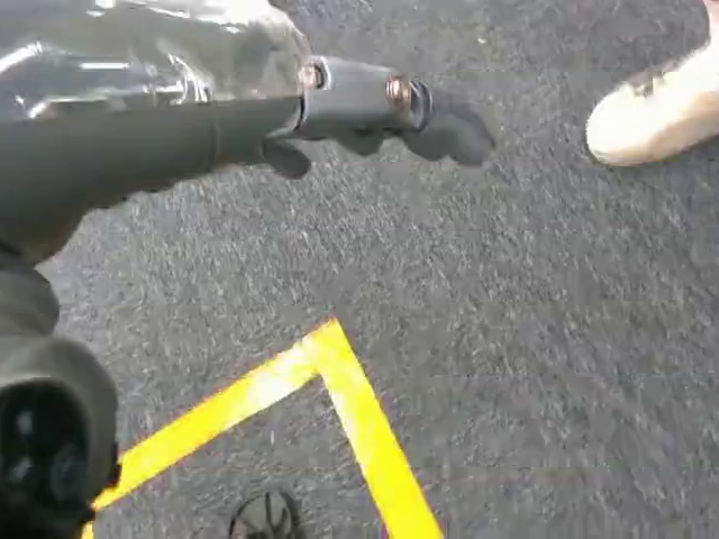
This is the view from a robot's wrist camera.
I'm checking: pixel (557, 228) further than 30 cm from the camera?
Yes
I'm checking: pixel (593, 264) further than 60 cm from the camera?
No
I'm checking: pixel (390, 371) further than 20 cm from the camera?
Yes
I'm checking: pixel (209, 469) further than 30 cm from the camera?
Yes
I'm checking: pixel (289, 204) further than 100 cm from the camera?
No
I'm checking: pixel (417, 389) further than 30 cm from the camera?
Yes
